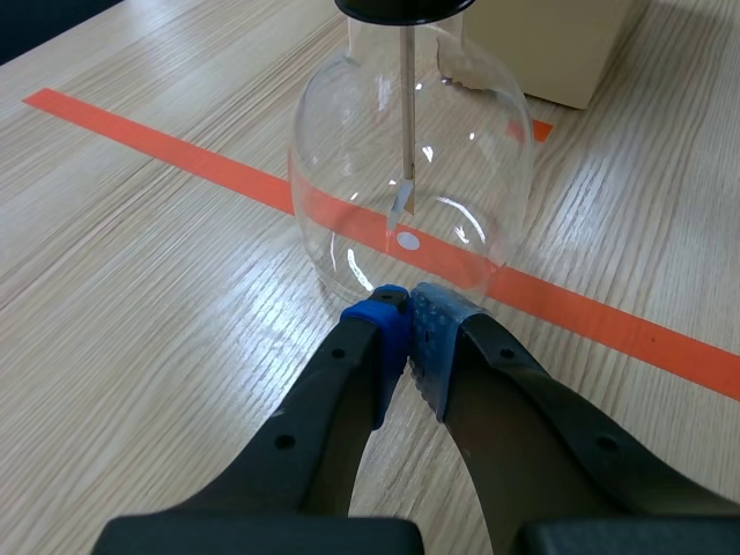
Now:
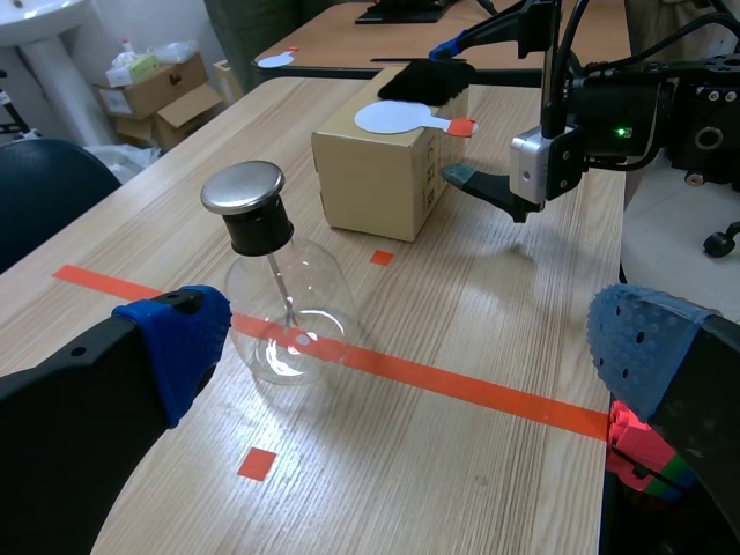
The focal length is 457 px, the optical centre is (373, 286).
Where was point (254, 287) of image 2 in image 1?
[368, 113]
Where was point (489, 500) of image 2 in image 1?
out of view
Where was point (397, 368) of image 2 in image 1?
[578, 311]
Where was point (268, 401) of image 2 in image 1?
hidden
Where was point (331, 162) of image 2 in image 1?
out of view
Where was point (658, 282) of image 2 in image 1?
out of view
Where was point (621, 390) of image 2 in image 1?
on the gripper
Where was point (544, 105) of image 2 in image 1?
out of view
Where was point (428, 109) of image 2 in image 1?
out of view
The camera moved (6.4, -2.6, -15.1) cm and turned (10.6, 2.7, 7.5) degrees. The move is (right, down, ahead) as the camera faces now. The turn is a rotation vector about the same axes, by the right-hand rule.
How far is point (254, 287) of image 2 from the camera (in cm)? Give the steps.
Match in image 1: (368, 113)
Lens distortion: small
Without the rotation = (368, 113) rotated by (-10.6, -2.7, -7.5) degrees = (331, 207)
Parallax in y = 207 - 287 = -80 px
Pixels from centre = 207 - 286 = -79 px
Depth = (focal length * move down - pixels from centre * move ahead) / parallax = (457 * (-2.6) - (-79) * (-15.1)) / (-80) = (-1188.2 - 1192.9) / (-80) = -2381.1 / (-80) = 29.8 cm
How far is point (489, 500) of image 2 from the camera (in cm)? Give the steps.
Match in image 1: out of view, so can't triangulate
Estimated depth ~ 27.0 cm
